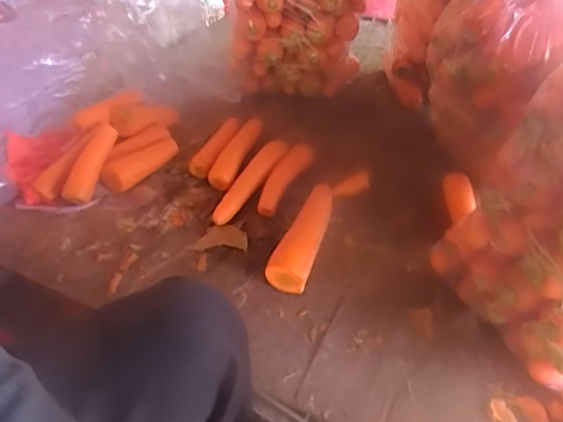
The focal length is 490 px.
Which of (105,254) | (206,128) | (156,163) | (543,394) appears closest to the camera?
(543,394)

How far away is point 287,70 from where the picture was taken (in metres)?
0.922

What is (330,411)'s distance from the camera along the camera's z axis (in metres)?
0.519

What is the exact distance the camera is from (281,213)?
0.731 metres

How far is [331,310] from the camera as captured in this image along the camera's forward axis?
0.609m

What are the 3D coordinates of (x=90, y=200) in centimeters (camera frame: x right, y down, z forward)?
(-29.4, -1.7, 75.4)

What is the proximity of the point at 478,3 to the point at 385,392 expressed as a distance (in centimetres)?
45.9

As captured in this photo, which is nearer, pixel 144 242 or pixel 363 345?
pixel 363 345

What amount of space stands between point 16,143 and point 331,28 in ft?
1.903

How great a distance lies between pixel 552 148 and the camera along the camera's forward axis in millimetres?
438

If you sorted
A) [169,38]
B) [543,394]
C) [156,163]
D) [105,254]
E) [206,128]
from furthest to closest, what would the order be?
[169,38] → [206,128] → [156,163] → [105,254] → [543,394]

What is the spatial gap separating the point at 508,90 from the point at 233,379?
455 mm

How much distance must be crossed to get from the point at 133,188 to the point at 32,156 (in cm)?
19.2

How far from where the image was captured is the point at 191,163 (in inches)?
31.17

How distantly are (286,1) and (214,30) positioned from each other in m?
0.289

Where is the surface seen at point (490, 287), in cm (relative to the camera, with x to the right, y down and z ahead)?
(23.6, 8.6, 55.2)

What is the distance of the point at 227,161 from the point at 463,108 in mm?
360

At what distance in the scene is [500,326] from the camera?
553 millimetres

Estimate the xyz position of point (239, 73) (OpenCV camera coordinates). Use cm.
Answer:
(-8.0, -26.4, 93.8)

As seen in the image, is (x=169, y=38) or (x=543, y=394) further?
(x=169, y=38)

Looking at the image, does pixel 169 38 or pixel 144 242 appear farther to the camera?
pixel 169 38

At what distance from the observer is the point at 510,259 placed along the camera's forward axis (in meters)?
0.507

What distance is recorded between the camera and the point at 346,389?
538 mm
